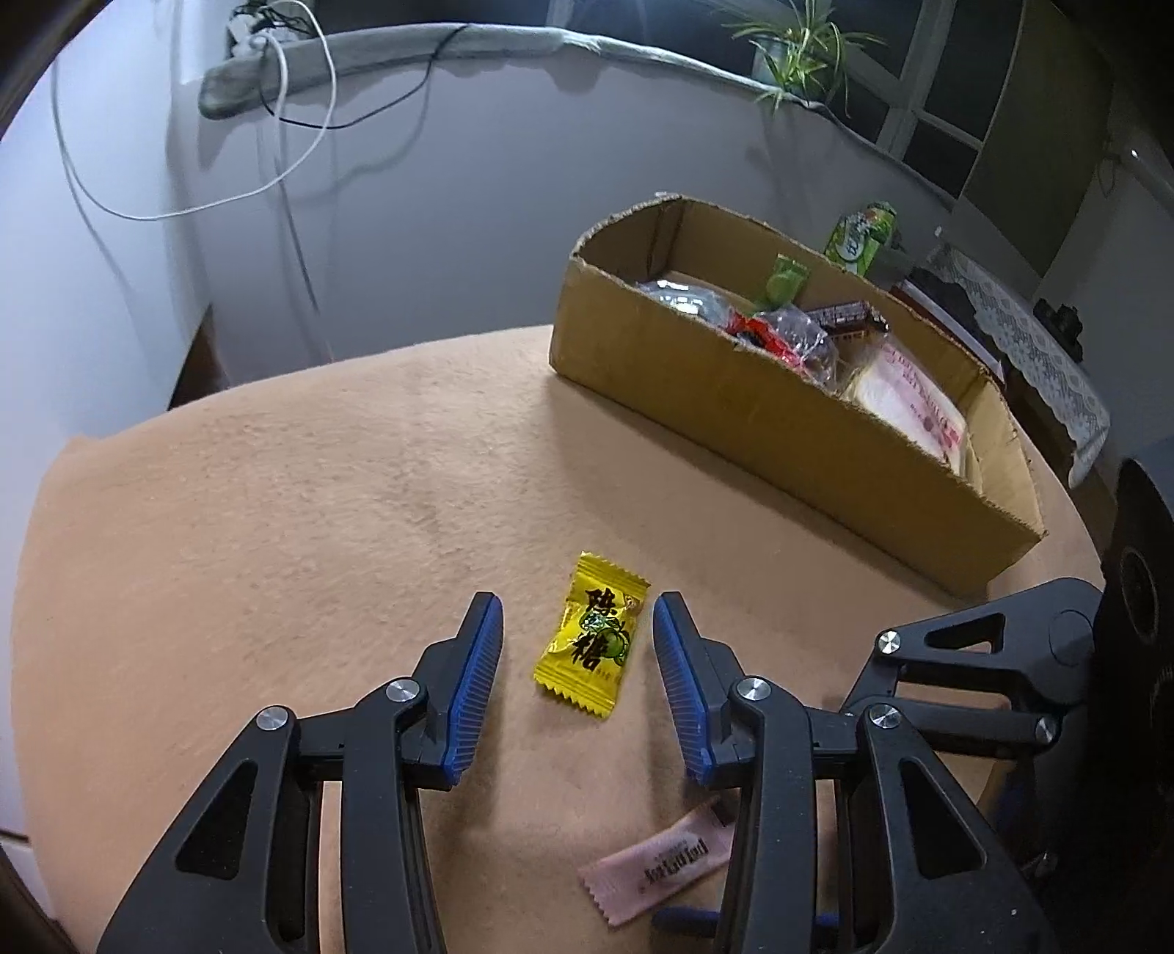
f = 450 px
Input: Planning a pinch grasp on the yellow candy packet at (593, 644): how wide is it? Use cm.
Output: 2.3 cm
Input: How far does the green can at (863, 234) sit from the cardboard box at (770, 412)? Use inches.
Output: 33.4 in
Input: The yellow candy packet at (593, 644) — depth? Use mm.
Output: 129 mm
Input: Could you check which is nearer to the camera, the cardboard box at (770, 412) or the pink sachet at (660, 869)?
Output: the pink sachet
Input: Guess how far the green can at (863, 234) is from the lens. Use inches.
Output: 26.0 in
